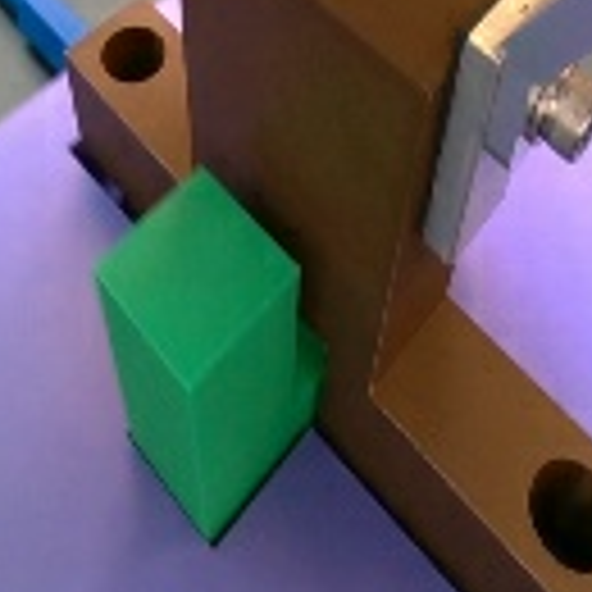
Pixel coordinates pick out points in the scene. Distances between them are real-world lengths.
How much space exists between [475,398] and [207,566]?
0.071 metres

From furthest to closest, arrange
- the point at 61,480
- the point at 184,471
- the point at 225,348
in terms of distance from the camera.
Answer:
the point at 61,480 > the point at 184,471 > the point at 225,348

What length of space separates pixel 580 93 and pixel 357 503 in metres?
0.099

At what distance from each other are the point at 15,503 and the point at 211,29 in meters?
0.101

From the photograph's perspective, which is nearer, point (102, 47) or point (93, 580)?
point (93, 580)

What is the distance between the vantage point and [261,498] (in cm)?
18.2

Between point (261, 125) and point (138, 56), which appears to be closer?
point (261, 125)

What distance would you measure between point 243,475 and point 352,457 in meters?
0.030

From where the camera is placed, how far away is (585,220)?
0.742ft

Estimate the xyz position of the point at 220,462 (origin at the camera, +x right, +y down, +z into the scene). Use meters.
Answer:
(-0.016, 0.027, 0.158)

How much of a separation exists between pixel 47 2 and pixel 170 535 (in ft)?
0.710

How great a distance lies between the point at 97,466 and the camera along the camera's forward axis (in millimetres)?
183

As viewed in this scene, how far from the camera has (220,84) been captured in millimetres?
154

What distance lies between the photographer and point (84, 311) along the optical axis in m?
0.204

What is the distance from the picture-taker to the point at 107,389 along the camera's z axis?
19.3 cm

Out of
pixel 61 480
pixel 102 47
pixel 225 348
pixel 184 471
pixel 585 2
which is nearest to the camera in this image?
pixel 585 2

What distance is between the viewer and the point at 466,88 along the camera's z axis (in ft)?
0.378

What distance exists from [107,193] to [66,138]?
19 mm

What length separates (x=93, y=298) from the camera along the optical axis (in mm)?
206

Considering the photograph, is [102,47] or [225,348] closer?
[225,348]

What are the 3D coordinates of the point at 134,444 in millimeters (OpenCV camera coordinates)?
(-42, 29, 186)

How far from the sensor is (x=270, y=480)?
0.604ft

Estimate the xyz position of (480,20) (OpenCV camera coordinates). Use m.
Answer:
(0.030, -0.033, 0.113)
